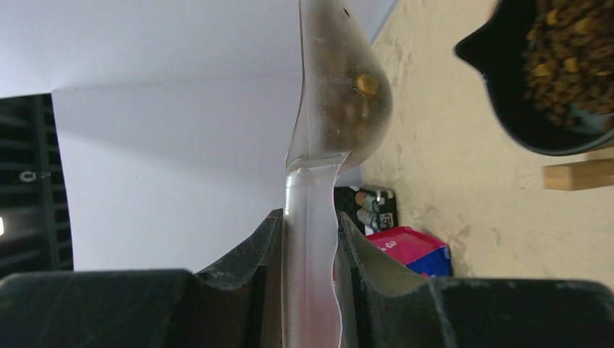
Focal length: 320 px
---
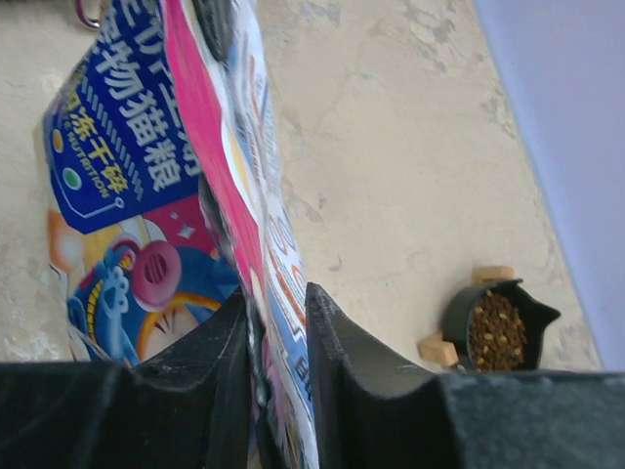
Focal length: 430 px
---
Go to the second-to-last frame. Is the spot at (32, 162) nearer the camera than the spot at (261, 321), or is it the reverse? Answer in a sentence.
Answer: Comparing the spot at (32, 162) with the spot at (261, 321), the nearer to the camera is the spot at (261, 321).
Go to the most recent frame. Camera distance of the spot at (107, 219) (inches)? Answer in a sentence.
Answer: Measured from the camera, the spot at (107, 219) is 7.8 inches away.
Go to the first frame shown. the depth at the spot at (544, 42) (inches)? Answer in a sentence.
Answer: The depth of the spot at (544, 42) is 8.2 inches.
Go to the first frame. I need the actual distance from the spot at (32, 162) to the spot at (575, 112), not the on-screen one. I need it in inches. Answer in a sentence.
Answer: The straight-line distance between the spot at (32, 162) and the spot at (575, 112) is 116.4 inches.
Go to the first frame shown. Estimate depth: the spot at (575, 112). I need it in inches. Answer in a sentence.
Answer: The camera's distance to the spot at (575, 112) comes out to 7.8 inches.
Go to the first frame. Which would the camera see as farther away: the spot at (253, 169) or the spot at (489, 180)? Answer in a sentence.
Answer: Between the spot at (253, 169) and the spot at (489, 180), the greater distance from the camera belongs to the spot at (253, 169).
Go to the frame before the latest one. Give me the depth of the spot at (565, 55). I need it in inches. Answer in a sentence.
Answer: The spot at (565, 55) sits 7.4 inches from the camera.
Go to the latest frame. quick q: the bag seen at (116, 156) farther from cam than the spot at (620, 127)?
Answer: No
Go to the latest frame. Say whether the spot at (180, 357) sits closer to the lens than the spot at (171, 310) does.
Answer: Yes
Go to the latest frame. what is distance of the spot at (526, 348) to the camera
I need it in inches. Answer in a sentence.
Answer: From the lens, the spot at (526, 348) is about 20.6 inches away.
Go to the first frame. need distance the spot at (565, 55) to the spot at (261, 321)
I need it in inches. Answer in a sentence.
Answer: The actual distance between the spot at (565, 55) and the spot at (261, 321) is close to 9.0 inches.
